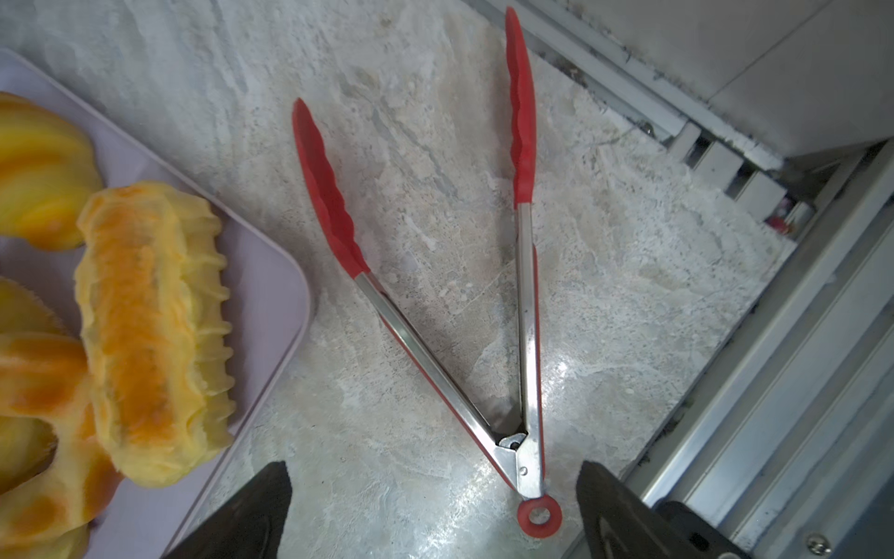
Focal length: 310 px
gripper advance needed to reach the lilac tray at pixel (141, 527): 55 mm
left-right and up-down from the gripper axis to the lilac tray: 178 mm left, then 116 mm down
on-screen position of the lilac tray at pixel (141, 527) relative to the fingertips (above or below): below
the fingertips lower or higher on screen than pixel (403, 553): higher
